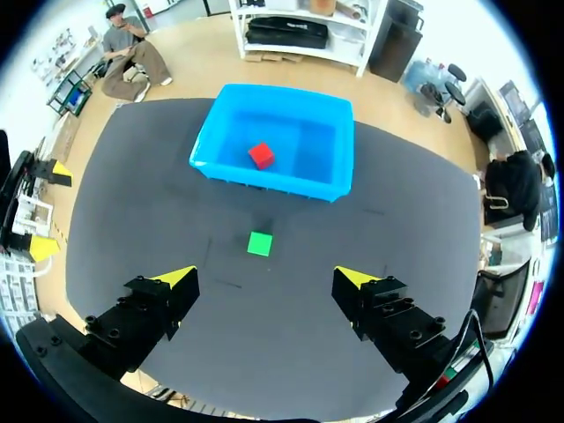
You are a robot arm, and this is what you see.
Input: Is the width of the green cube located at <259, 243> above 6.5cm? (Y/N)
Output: N.
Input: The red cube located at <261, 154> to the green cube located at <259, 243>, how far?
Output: 13.5cm.
